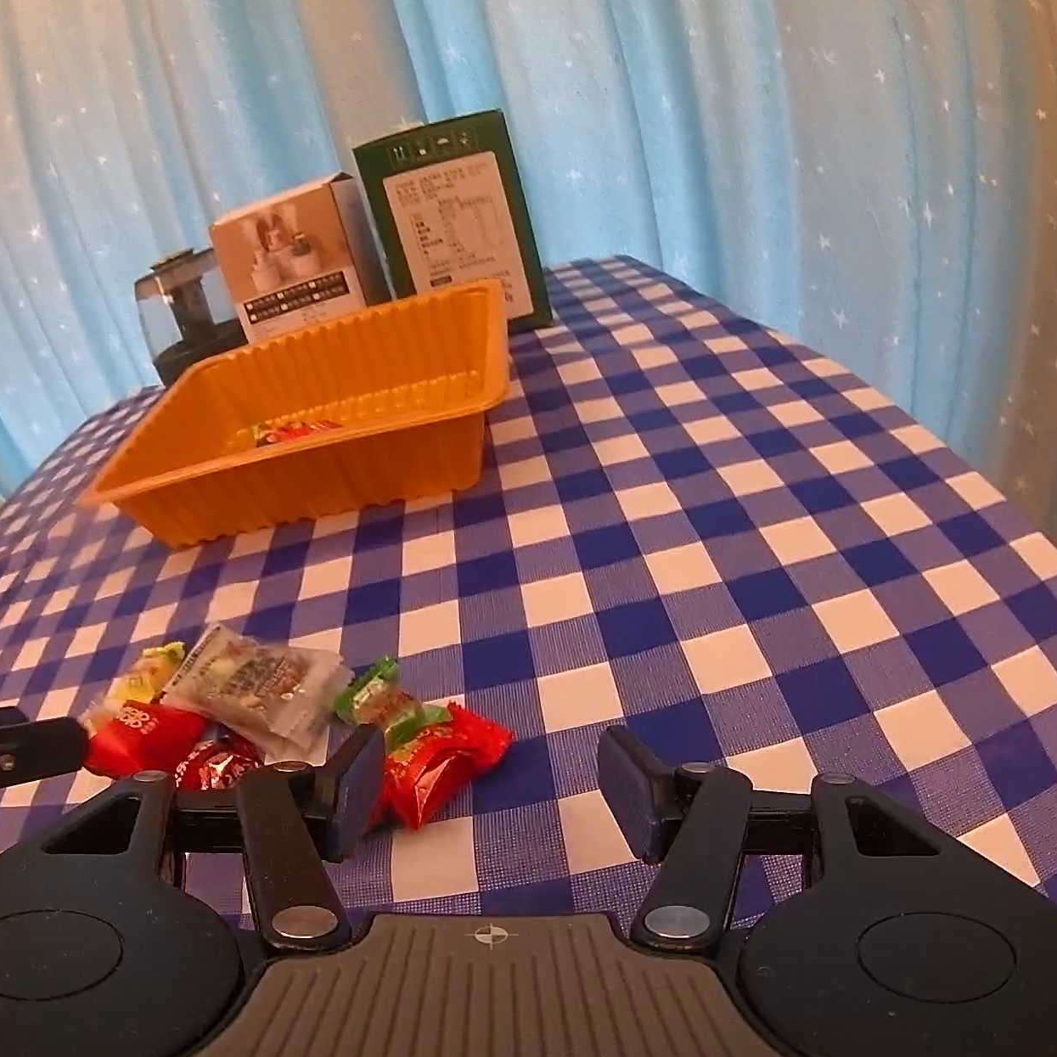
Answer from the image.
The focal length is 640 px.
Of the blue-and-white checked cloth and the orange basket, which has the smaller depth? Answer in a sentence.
The blue-and-white checked cloth is closer.
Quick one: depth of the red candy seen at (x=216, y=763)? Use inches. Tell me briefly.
About 8.8 in from the camera.
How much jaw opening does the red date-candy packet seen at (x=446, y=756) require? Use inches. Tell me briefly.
Somewhere near 0.9 in.
